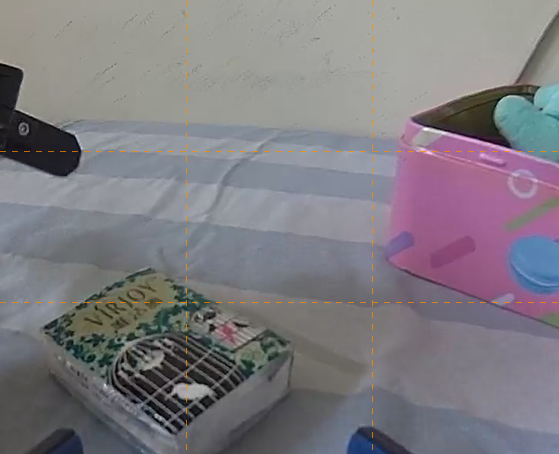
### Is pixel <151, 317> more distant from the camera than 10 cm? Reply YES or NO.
YES

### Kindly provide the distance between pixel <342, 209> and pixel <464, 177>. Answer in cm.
About 11.2 cm

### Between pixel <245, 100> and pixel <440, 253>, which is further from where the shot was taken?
Pixel <245, 100>

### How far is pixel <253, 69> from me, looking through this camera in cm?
About 52.8 cm

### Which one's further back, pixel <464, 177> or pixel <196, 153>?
Pixel <196, 153>

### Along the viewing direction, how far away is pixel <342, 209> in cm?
About 34.2 cm

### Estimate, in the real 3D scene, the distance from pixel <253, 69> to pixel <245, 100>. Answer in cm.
About 3.2 cm

